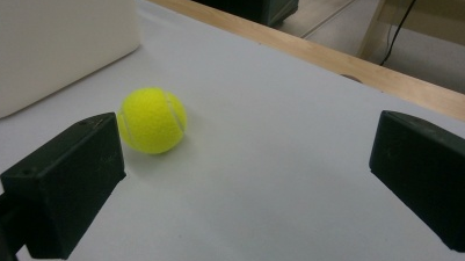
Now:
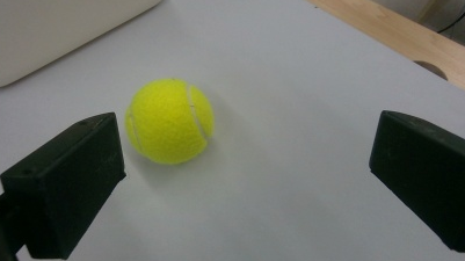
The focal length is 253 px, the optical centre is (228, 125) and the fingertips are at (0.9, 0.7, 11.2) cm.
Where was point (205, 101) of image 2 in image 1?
[179, 101]
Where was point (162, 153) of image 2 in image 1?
[148, 138]
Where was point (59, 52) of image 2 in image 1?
[54, 87]
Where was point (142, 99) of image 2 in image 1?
[130, 99]
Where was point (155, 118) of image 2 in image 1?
[142, 110]
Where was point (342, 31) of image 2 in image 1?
[281, 58]
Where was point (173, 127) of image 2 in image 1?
[155, 115]
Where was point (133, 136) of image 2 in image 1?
[124, 128]
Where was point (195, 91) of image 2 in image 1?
[171, 94]
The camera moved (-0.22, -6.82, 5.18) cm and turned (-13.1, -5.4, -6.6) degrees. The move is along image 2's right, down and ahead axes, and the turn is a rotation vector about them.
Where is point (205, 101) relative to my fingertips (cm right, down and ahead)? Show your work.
In image 1: (179, 101)
Lens distortion: small
Corrected for the turn = (179, 101) rotated by (13.1, 5.4, 6.6) degrees = (208, 37)
Disparity in y = 37 - 101 = -64 px
Pixels from centre = 37 - 125 = -88 px
Depth = (focal length * move down - pixels from centre * move ahead) / disparity = (253 * (-6.82) - (-88) * 5.18) / (-64) = (-1725.46 - (-455.84)) / (-64) = -1269.62 / (-64) = 19.8 cm
Right of the camera = (x - centre x) * depth / focal length = (205 - 228) * 19.8 / 253 = -1.8 cm
Down from the camera = (y - centre y) * depth / focal length = (101 - 125) * 19.8 / 253 = -1.9 cm
From the fingertips = (right, down, depth) - fingertips = (-1.8, -1.9, 19.8) - (0.9, 0.7, 11.2) = (-2.7, -2.6, 8.6) cm
Between the fingers? no
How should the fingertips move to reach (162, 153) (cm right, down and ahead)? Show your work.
In image 1: (148, 138)
Lens distortion: small
Corrected for the turn = (148, 138) rotated by (13.1, 5.4, 6.6) degrees = (175, 72)
Disparity in y = 72 - 153 = -81 px
Pixels from centre = 72 - 125 = -53 px
Depth = (focal length * move down - pixels from centre * move ahead) / disparity = (253 * (-6.82) - (-53) * 5.18) / (-81) = (-1725.46 - (-274.54)) / (-81) = -1450.92 / (-81) = 17.9 cm
Right of the camera = (x - centre x) * depth / focal length = (162 - 228) * 17.9 / 253 = -4.7 cm
Down from the camera = (y - centre y) * depth / focal length = (153 - 125) * 17.9 / 253 = 2.0 cm
From the fingertips = (right, down, depth) - fingertips = (-4.7, 2.0, 17.9) - (0.9, 0.7, 11.2) = (-5.6, 1.3, 6.7) cm
Between the fingers? no
